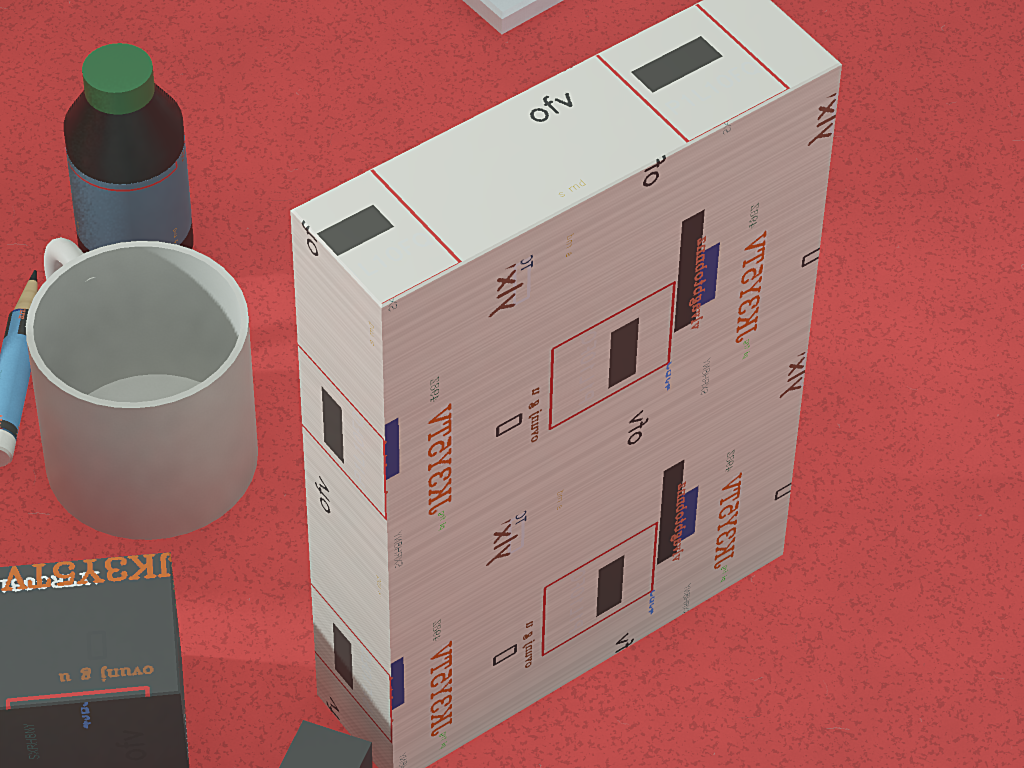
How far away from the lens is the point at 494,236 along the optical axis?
3.760 ft

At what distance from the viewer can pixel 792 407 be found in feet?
4.407

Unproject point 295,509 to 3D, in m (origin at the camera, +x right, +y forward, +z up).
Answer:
(-0.091, 1.434, -0.053)

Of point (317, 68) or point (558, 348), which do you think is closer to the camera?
point (558, 348)

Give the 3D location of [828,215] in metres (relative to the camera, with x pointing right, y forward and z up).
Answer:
(0.144, 1.547, 0.077)

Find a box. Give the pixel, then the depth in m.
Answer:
(558, 372), 1.220 m

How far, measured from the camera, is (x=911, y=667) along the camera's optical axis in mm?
1385

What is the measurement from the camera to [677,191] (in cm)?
119.0

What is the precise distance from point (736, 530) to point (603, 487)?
0.351 feet

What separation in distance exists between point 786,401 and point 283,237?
0.298 metres

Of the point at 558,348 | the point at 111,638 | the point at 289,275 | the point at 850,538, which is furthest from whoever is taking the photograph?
the point at 289,275

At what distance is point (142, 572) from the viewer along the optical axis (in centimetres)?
132.5

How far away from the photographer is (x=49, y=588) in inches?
51.94

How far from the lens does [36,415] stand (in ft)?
4.808

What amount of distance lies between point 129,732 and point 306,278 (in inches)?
9.04

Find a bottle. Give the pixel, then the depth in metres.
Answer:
[126,154], 1.454 metres

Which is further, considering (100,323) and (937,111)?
(937,111)

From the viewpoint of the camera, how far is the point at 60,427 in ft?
4.545

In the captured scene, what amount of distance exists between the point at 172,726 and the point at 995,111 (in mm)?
525
